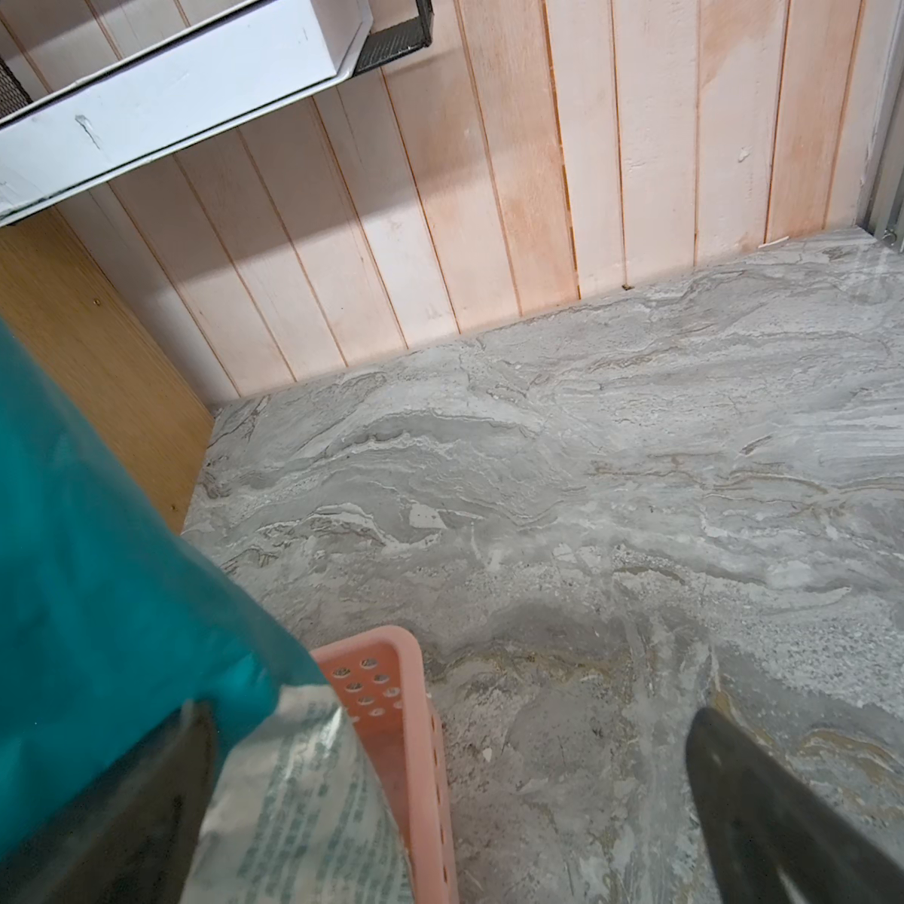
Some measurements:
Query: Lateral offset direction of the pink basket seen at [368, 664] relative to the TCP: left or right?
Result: Left, judging by the image.
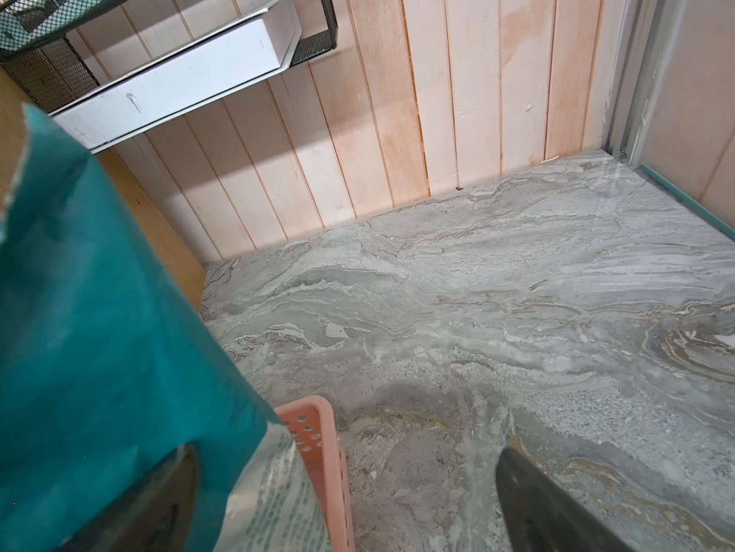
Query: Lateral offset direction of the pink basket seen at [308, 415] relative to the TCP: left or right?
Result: Left, judging by the image.
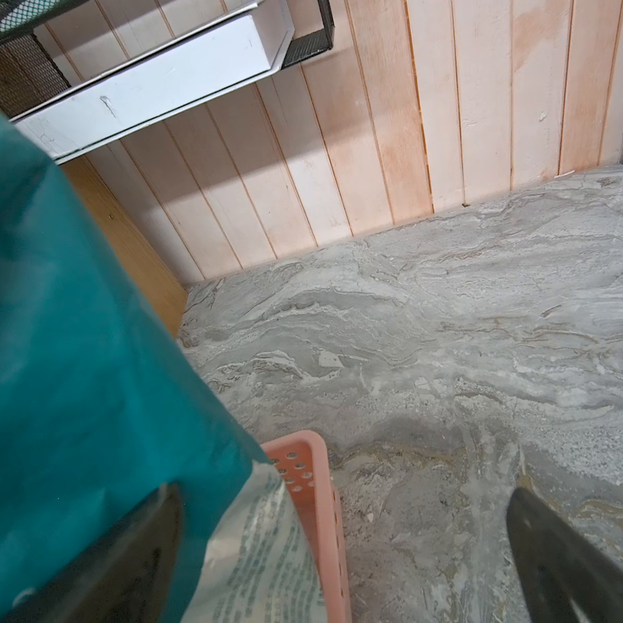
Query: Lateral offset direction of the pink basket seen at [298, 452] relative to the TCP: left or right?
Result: Left, judging by the image.
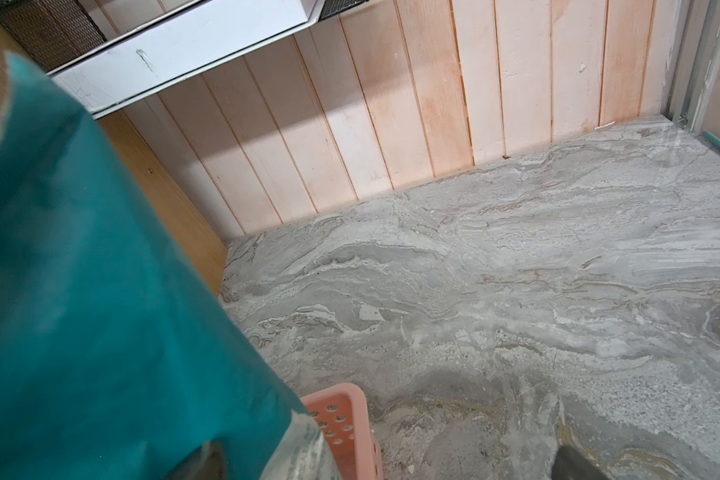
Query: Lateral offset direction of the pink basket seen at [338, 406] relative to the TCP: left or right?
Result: Left, judging by the image.
